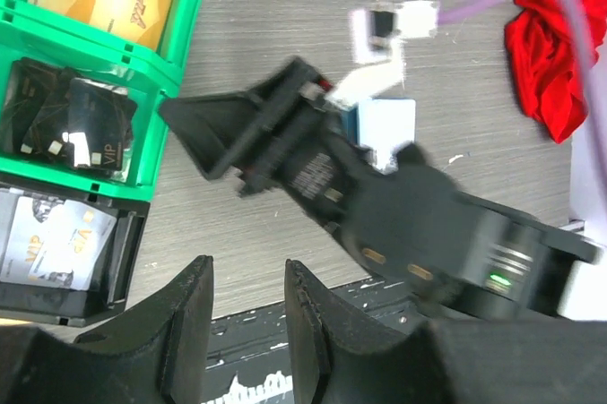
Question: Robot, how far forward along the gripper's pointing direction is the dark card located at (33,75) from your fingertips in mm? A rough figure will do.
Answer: 255 millimetres.

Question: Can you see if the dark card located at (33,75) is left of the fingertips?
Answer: Yes.

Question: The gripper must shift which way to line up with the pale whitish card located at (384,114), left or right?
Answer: Right.

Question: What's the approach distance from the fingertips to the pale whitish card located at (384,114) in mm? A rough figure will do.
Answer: 336 millimetres.

